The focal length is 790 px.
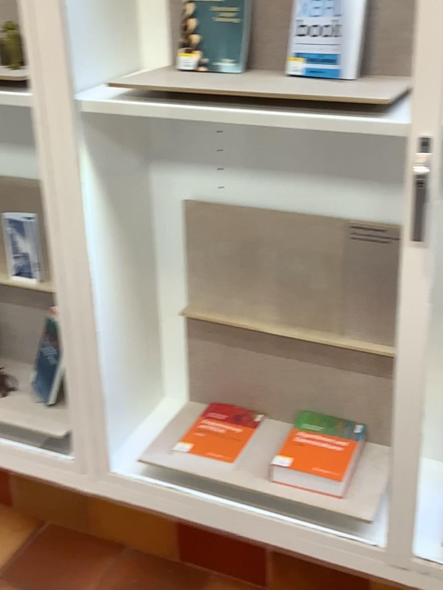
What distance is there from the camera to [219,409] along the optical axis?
7.35ft

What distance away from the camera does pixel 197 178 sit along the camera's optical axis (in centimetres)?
202

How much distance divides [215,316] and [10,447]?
0.67m

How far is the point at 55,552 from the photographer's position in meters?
2.10

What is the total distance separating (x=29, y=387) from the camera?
2.32m

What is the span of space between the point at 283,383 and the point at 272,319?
19cm

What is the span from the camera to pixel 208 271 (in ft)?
6.91

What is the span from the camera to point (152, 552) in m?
2.08

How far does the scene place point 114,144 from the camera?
6.68 ft

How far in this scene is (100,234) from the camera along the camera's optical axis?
74.7 inches

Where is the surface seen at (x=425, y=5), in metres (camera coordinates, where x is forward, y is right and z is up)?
(1.38, 0.37, 0.52)

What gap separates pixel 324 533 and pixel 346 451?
0.63ft

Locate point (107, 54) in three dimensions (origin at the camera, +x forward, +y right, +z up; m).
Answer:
(1.76, -0.26, 0.54)

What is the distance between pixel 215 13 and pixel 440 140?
1.89 feet

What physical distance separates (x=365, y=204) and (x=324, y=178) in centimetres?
12

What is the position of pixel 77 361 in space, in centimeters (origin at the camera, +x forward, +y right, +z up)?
(198, -35, -16)

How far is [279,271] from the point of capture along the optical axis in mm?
2022
